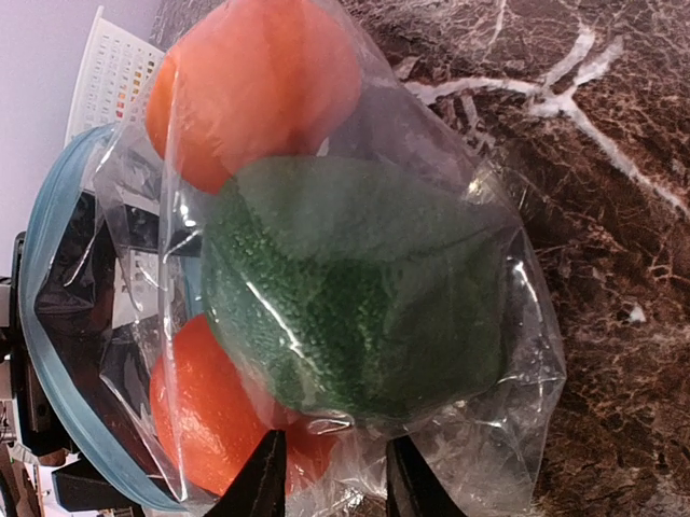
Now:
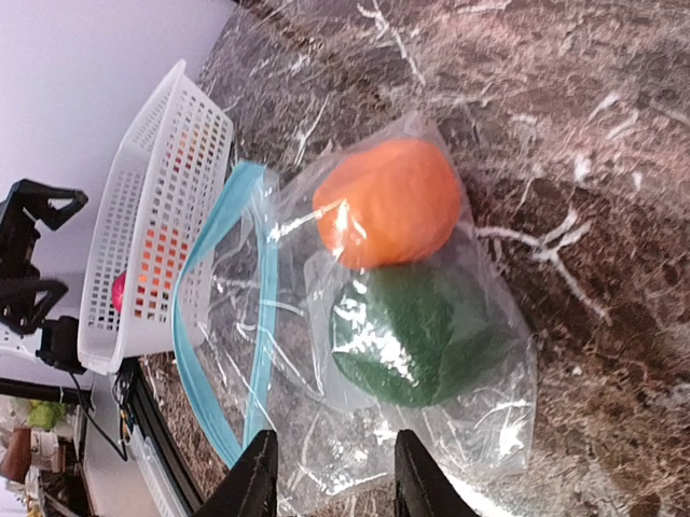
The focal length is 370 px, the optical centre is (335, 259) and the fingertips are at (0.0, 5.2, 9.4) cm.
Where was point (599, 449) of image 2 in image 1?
[677, 457]
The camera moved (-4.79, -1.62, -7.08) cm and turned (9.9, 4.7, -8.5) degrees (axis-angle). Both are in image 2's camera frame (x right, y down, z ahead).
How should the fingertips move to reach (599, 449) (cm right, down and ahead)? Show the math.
In image 1: (677, 457)
Lens distortion: large, but it mostly cancels out here
With the camera's turn undone = (677, 457) rotated by (-9.9, -4.7, 8.5) degrees = (624, 582)
Disparity in y = 582 − 449 = 133 px
Pixels from centre = 582 − 259 = 323 px
Depth = (focal length × move down − pixels from centre × move ahead) / disparity = (370 × (-1.62) − 323 × (-7.08)) / 133 = (-599.4 − (-2286.84)) / 133 = 1687.44 / 133 = 12.7 cm
Right of the camera ≈ 12.5 cm
Down from the camera ≈ 9.0 cm
Offset = (right, down, depth) − fingertips = (12.5, 9.0, 12.7) − (0.0, 5.2, 9.4) = (12.5, 3.8, 3.3) cm
Would the fingertips close on that exact spot? no
